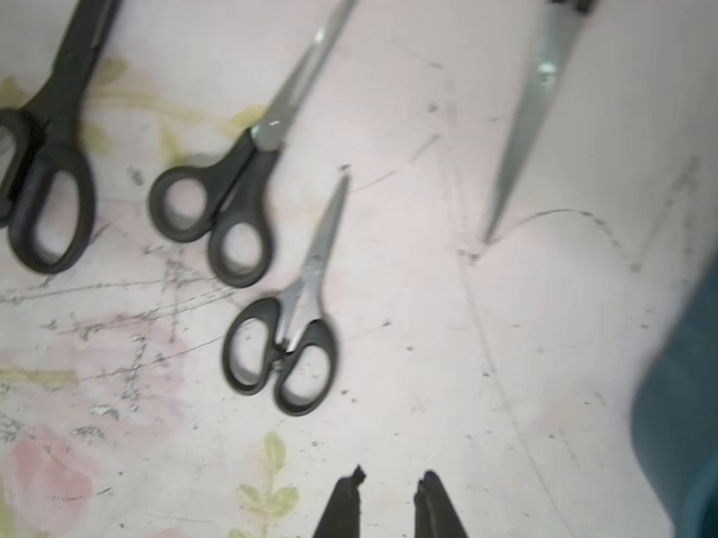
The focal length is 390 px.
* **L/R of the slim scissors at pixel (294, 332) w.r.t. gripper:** left
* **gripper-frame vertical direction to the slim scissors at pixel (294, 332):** down
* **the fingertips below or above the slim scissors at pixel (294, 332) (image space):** below
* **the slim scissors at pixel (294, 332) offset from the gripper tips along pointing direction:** 105 millimeters
